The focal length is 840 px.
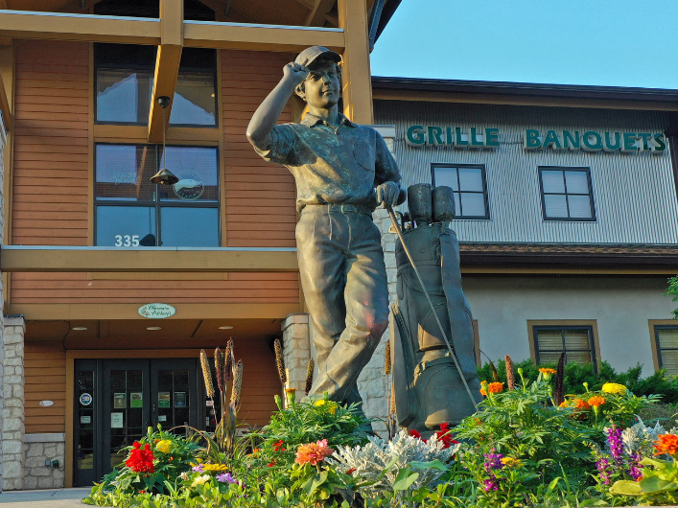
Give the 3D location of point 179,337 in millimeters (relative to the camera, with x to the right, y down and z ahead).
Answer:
(-2879, 1517, 15123)

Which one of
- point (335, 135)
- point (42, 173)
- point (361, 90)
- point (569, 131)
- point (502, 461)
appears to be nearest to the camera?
point (502, 461)

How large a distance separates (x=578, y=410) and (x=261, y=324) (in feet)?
34.2

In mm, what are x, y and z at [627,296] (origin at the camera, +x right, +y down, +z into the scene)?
(5273, 780, 15331)

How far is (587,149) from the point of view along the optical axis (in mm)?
16296

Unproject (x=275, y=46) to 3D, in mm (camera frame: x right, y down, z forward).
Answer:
(-861, -2825, 11385)

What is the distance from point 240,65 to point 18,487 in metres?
7.86

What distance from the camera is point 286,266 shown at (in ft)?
38.0

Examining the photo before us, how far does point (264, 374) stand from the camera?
49.0 ft

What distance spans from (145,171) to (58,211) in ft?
5.03

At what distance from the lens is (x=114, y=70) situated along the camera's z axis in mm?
14343

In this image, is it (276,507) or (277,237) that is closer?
(276,507)

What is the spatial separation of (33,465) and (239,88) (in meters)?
7.24

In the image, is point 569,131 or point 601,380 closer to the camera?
point 601,380

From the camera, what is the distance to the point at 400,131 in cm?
1565

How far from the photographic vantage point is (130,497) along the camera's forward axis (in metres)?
4.64

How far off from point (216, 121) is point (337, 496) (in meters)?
11.5

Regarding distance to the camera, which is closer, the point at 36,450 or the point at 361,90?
the point at 361,90

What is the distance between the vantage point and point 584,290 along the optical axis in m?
15.2

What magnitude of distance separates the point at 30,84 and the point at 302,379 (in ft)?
22.0

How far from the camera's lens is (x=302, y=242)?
4983 millimetres

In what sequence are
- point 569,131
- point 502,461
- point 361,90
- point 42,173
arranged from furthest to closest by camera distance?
point 569,131 > point 42,173 > point 361,90 > point 502,461

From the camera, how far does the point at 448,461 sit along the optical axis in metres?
4.01
